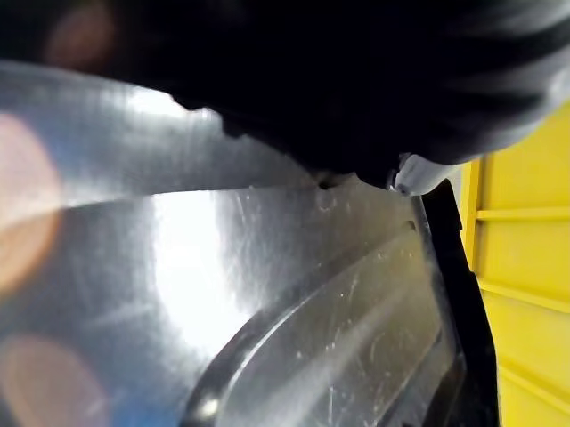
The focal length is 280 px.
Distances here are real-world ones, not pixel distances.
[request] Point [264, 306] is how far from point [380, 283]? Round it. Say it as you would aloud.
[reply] Six centimetres.
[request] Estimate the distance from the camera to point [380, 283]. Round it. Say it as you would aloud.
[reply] Eleven centimetres.
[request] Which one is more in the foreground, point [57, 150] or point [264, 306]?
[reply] Point [57, 150].
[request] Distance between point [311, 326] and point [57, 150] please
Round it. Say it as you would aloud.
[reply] Seven centimetres.
